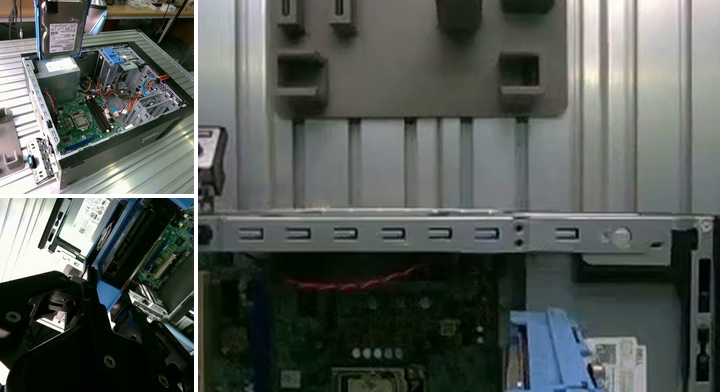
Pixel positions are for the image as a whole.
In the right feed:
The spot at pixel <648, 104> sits 50.0 cm from the camera.
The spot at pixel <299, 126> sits 50.4 cm from the camera.
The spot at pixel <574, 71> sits 50.4 cm from the camera.
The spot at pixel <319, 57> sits 47.1 cm from the camera.
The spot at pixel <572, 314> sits 34.2 cm from the camera.
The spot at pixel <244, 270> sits 48.7 cm from the camera.
